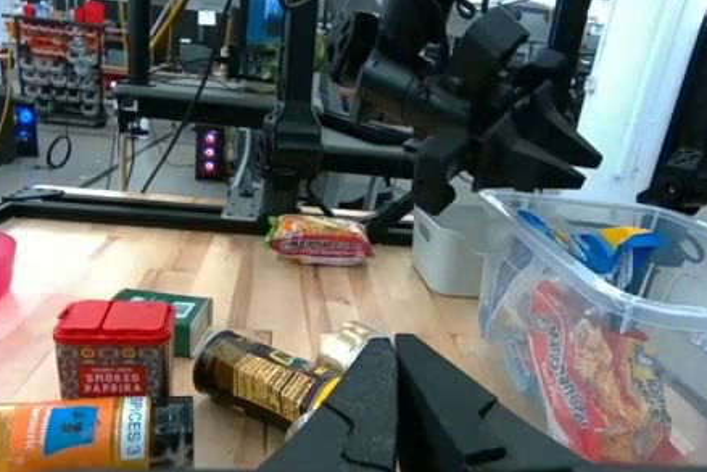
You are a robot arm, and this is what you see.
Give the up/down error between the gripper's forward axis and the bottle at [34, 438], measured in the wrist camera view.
Estimate: 0.121 meters down.
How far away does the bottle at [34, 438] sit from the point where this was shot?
Maybe 0.269 meters.
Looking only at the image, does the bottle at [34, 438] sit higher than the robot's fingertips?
No.
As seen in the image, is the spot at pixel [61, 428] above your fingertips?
No.
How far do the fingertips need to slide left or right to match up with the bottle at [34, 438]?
It comes to 0.170 meters left.
